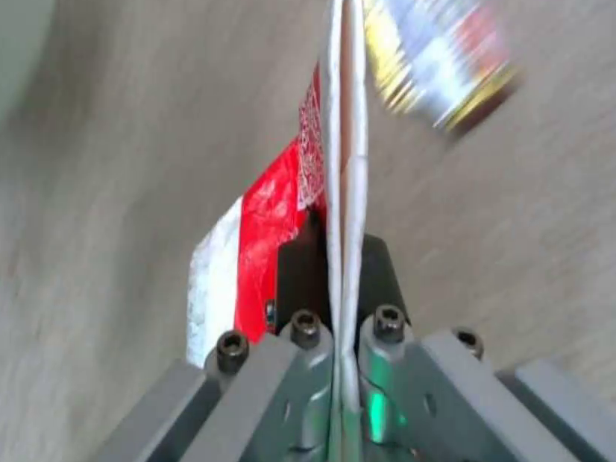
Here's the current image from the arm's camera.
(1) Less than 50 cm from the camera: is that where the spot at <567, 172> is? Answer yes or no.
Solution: yes
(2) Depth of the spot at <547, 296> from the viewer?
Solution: 26.0 cm
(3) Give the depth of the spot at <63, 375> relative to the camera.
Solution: 26.2 cm
